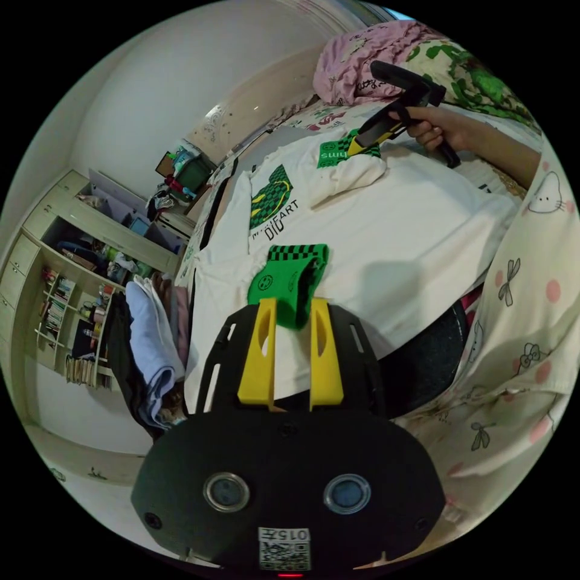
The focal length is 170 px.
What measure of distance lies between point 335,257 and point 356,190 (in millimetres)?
180

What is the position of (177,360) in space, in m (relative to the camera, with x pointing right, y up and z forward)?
(-0.366, -0.205, 0.449)

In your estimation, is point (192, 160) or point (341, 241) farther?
point (192, 160)

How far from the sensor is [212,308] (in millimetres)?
492

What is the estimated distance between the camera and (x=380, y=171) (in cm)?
28.1

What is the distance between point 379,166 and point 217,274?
0.55 m

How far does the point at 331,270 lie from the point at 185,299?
0.78m

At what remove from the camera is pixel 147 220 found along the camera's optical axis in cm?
274.8

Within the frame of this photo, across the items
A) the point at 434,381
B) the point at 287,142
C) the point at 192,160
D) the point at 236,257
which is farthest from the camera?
the point at 192,160

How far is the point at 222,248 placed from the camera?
2.013 ft

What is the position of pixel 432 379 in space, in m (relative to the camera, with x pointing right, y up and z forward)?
(0.185, -0.109, 0.161)

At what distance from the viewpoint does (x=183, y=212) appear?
8.326 feet

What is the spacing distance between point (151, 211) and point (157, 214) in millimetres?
141

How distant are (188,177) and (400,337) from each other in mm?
3212

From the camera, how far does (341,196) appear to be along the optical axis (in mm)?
338

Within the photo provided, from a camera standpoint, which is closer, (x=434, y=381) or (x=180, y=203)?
(x=434, y=381)

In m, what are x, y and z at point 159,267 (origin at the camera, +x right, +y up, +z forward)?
(-2.648, 0.581, 2.766)

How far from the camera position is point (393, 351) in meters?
0.20

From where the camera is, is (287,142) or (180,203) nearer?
(287,142)

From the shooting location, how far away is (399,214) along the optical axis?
0.811 feet

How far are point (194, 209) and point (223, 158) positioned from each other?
1.02 metres

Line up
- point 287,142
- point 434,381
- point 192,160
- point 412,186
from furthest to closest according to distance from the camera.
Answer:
point 192,160 > point 287,142 > point 412,186 > point 434,381

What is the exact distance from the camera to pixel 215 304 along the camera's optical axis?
48.3 centimetres
